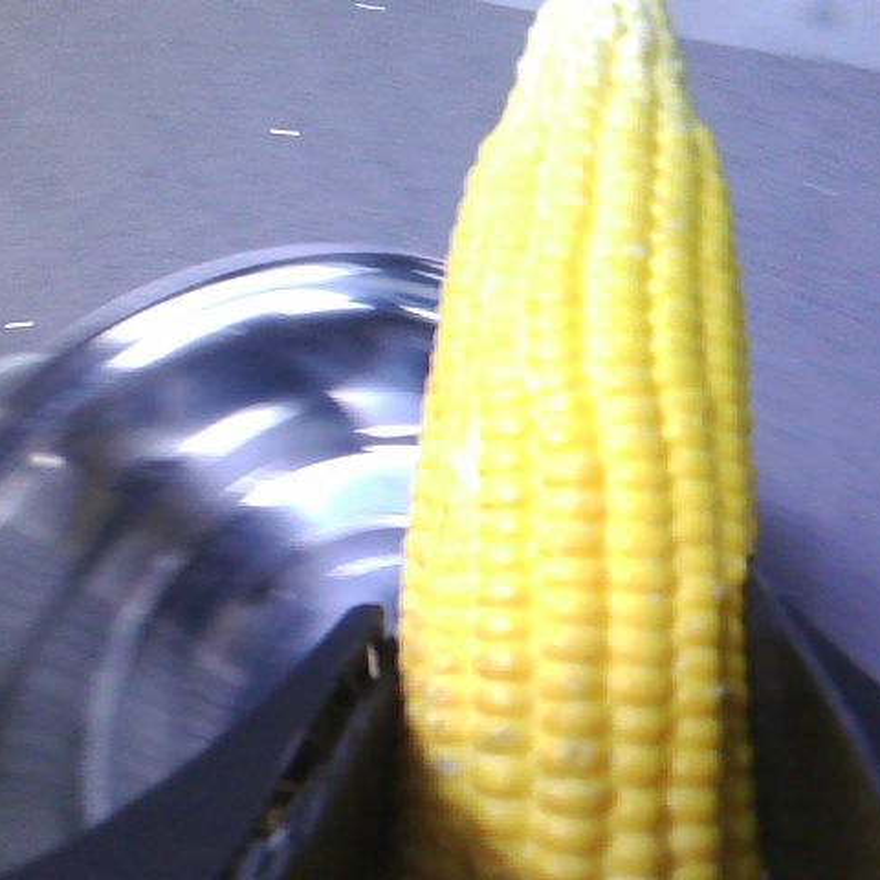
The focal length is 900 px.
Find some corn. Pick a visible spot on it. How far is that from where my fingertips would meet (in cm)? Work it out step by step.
Where the fingertips would meet: pixel (571, 666), depth ≈ 11.7 cm
Corn: pixel (580, 539), depth ≈ 9.0 cm
Ahead = object depth - fingertip depth = 9.0 - 11.7 = -2.7 cm
Right of the fingertips ≈ 0.0 cm
Down from the fingertips ≈ -2.0 cm
Straight-line distance = √(ahead² + right² + down²) = √((-2.7)² + 0.0² + (-2.0)²) = 3.4 cm
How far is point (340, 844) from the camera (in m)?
0.066
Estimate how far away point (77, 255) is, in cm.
56.1
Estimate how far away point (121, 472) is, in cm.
31.1
